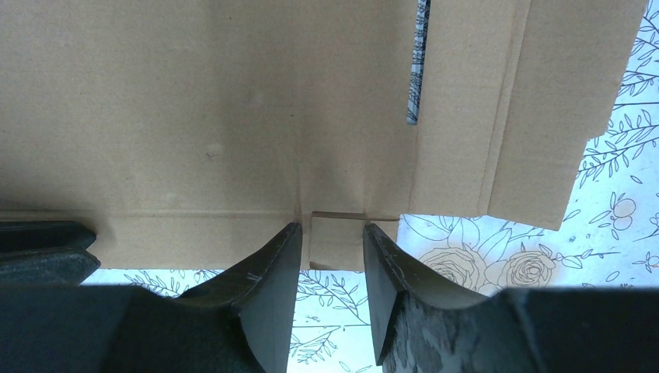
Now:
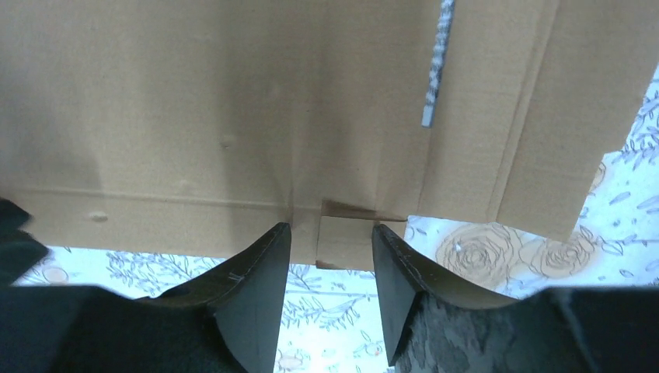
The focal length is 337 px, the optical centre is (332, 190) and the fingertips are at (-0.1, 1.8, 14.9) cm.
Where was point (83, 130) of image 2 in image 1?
[63, 148]
